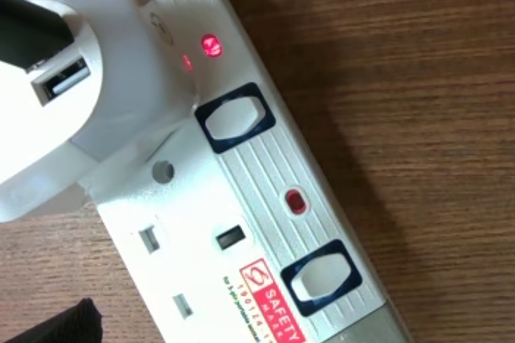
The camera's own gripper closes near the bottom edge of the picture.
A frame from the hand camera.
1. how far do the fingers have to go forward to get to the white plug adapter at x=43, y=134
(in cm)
3.1 cm.
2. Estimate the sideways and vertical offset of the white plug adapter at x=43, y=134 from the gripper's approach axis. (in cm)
Left 6.8 cm and up 3.0 cm.
